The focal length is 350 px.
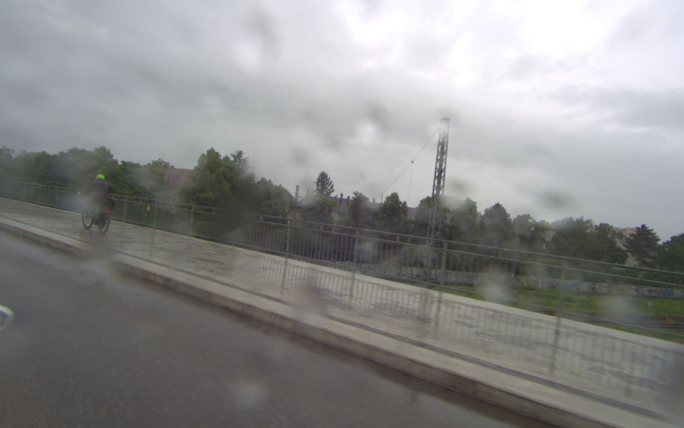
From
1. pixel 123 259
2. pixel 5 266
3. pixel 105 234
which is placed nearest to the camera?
pixel 5 266

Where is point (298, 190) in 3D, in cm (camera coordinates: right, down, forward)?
(-769, -539, 5984)

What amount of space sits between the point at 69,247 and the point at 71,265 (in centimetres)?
175

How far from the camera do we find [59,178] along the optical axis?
2811 inches

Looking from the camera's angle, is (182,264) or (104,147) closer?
(182,264)

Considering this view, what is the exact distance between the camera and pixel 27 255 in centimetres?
739

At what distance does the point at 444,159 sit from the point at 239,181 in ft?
192

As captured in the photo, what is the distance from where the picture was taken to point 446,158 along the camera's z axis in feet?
62.5

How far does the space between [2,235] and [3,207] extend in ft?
65.7

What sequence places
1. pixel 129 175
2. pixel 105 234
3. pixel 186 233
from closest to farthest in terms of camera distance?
pixel 105 234 < pixel 186 233 < pixel 129 175

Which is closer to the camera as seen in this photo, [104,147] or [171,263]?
[171,263]

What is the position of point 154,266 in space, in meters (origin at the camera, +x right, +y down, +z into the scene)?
(-3.79, 0.83, 7.07)

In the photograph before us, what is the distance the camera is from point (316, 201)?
251 ft

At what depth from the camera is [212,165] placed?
68355 mm

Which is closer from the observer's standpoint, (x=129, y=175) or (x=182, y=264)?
(x=182, y=264)

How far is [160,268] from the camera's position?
704 centimetres

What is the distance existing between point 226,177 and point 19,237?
6588cm

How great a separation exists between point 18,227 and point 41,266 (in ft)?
18.6

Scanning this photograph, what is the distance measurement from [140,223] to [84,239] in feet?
18.9

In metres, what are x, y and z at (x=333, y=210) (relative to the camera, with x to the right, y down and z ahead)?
(-2.32, -2.78, 78.60)

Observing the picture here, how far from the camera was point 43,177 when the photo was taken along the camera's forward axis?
69990mm

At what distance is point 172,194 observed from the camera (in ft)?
241

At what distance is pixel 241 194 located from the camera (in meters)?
72.1
